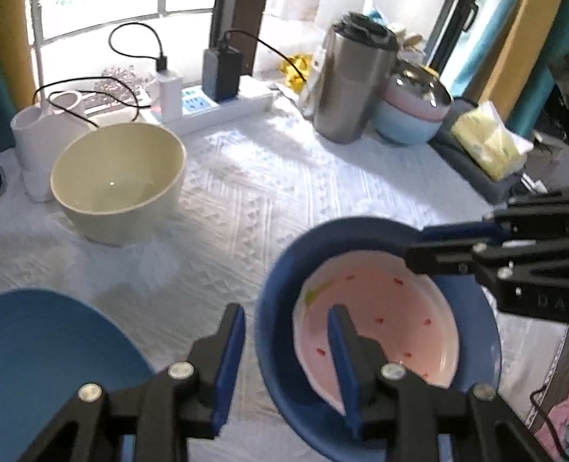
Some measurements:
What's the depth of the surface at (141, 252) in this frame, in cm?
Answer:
~24.7 centimetres
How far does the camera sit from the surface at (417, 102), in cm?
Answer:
~35.2 centimetres
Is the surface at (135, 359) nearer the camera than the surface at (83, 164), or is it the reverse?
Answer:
the surface at (135, 359)
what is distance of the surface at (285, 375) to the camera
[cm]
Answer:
~15.3 centimetres
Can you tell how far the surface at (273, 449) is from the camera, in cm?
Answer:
~17.3 centimetres
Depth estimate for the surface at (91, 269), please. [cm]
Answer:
~22.4 centimetres
